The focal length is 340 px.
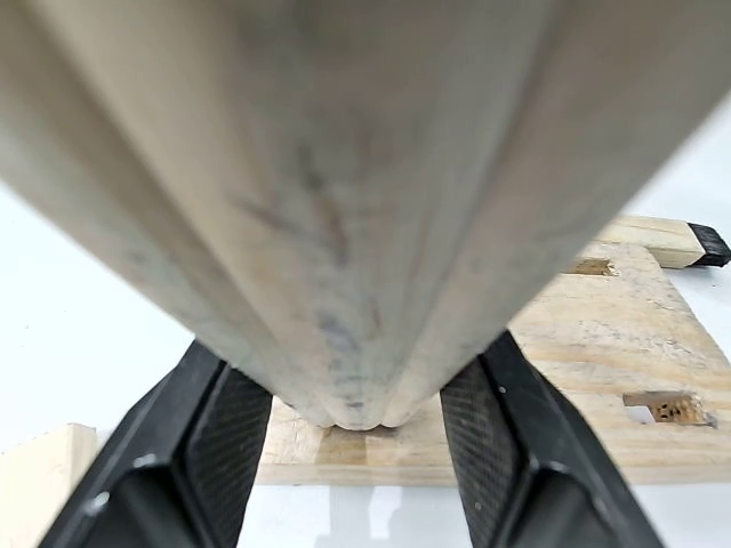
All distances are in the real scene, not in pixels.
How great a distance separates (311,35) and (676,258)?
0.277m

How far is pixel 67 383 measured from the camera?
162mm

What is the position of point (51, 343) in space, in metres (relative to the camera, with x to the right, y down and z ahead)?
(-0.156, 0.026, 0.172)

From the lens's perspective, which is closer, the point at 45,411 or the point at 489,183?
the point at 489,183

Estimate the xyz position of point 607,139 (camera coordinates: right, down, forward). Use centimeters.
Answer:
(2.3, -1.5, 3.3)

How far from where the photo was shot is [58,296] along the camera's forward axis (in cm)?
18.9

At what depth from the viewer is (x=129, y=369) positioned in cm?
16.8

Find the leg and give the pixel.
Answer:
(343, 204)

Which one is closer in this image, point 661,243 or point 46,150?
point 46,150

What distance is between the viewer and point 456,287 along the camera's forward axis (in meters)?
0.049

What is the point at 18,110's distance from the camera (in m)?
0.029

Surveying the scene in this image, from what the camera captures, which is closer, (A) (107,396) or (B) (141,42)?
(B) (141,42)

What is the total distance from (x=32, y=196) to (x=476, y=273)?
52 millimetres

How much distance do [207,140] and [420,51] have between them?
20 millimetres

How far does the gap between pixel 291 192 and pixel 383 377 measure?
1.64 inches

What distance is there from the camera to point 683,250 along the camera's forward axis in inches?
8.39

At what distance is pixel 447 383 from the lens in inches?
2.84

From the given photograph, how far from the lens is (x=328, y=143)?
3.2 centimetres
